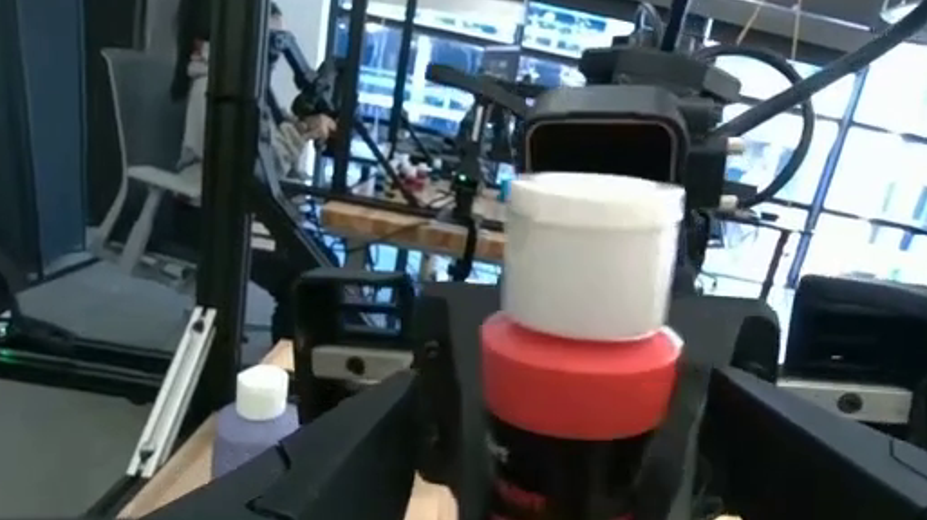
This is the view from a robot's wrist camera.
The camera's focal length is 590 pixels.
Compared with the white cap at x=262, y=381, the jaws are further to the right in the image.
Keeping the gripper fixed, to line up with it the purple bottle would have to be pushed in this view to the right.
